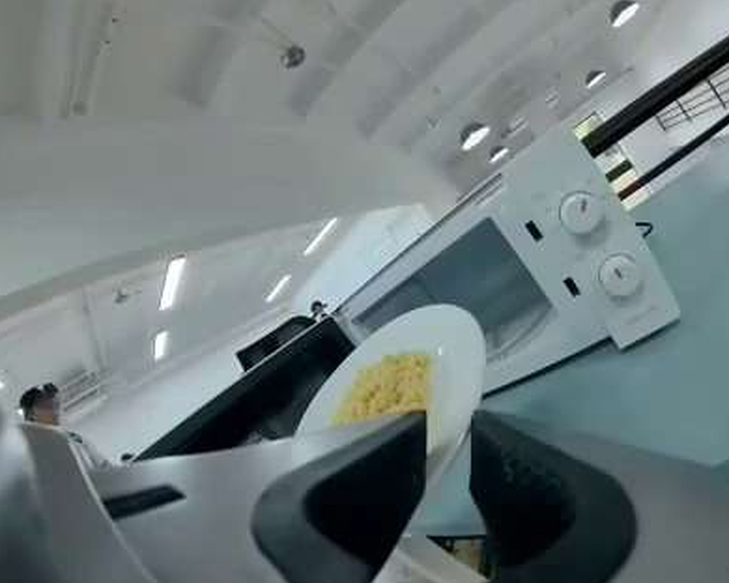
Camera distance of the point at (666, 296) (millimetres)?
180 mm

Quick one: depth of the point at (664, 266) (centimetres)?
26.8 cm

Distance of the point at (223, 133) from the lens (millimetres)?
2631 mm

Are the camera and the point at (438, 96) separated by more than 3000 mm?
yes

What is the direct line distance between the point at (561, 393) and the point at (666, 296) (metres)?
0.165 m

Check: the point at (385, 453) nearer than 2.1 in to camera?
no

